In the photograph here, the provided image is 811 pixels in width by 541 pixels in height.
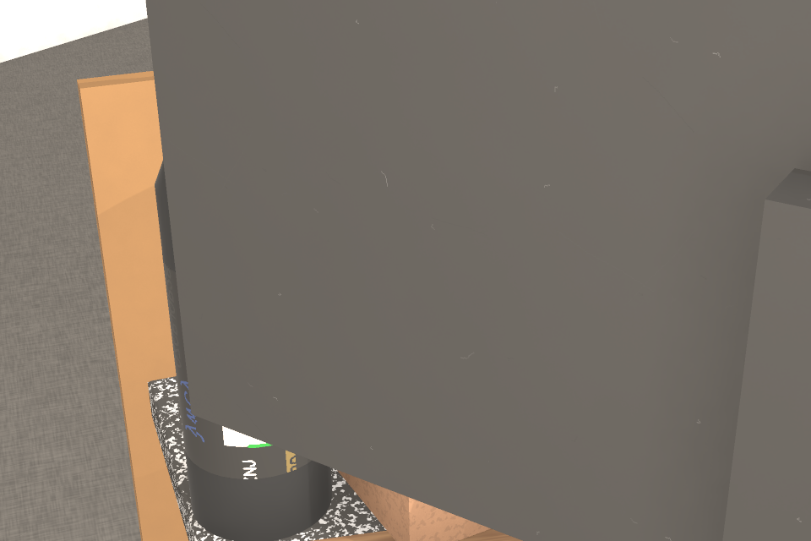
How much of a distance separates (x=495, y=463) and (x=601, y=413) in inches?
2.07

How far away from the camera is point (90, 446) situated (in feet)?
6.624

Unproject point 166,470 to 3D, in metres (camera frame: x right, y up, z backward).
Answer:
(-0.181, -0.151, -0.938)

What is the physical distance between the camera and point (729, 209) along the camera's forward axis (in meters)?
0.358

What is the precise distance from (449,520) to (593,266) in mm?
270

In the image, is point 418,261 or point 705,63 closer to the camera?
point 705,63

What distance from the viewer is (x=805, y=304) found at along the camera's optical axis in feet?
1.074

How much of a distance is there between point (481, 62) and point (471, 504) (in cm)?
17.0

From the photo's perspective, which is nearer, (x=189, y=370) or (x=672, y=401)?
(x=672, y=401)

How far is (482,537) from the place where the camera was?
0.638 meters

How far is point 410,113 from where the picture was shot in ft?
1.335

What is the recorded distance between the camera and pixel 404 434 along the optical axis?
1.532ft

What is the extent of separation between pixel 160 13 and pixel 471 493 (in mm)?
210

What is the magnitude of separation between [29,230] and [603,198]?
8.417 ft

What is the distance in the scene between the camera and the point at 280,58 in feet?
1.405

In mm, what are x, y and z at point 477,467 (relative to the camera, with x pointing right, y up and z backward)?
(26, -72, -453)

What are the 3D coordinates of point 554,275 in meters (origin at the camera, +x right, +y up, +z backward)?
(0.048, -0.002, -0.401)

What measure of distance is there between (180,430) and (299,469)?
12.9cm

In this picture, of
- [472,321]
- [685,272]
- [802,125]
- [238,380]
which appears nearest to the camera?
[802,125]

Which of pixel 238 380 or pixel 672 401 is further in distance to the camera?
pixel 238 380

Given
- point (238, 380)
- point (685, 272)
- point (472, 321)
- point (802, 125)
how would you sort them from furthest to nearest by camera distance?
point (238, 380), point (472, 321), point (685, 272), point (802, 125)

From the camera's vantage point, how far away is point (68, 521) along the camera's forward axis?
1.845 meters

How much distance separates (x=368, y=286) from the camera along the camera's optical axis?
17.61 inches
